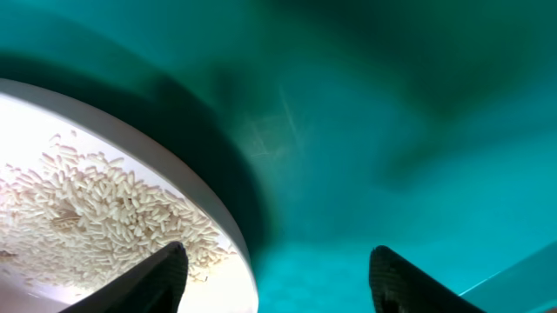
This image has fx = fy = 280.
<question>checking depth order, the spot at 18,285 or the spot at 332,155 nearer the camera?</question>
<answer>The spot at 332,155.</answer>
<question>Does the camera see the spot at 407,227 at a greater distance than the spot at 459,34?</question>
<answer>Yep.</answer>
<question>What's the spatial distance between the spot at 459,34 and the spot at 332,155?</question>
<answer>5.0cm.</answer>
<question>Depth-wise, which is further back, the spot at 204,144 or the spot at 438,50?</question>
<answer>The spot at 204,144.</answer>
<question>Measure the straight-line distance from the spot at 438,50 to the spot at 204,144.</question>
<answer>8.0cm.</answer>
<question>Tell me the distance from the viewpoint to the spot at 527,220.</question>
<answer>11.0cm.</answer>
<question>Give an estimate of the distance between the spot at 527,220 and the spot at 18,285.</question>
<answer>25.5cm.</answer>
